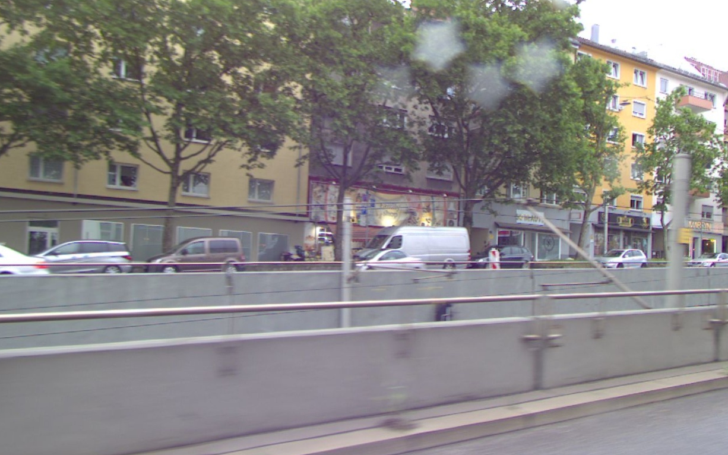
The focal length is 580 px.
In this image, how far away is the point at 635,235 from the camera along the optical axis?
55878 millimetres

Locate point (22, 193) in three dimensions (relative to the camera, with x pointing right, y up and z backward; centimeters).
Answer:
(-1720, 162, -2908)

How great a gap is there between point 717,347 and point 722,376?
1099 millimetres

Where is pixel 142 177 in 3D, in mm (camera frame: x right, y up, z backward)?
(-12375, 2668, -32385)

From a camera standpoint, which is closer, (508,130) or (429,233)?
(508,130)

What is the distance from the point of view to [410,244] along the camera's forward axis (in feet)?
101

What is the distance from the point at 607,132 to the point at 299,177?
82.4 feet

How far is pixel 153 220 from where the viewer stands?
32.7 m

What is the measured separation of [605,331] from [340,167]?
27.2m

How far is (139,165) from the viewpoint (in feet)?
106

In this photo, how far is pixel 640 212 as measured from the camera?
54528mm

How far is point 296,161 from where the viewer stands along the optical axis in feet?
112

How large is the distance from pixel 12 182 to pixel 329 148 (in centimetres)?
1648

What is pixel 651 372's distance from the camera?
659 cm

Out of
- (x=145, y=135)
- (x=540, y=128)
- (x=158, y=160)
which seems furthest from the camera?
(x=540, y=128)

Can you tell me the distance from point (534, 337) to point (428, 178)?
1460 inches

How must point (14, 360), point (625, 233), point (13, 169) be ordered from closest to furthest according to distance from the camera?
point (14, 360) < point (13, 169) < point (625, 233)

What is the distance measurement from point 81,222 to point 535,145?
2520 centimetres

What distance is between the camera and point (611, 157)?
152 feet

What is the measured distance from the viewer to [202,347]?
43.1 ft

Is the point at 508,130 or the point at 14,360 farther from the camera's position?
the point at 508,130

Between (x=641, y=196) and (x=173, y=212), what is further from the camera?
(x=641, y=196)

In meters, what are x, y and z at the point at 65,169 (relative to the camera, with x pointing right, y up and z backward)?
(-15.72, 2.91, -30.42)
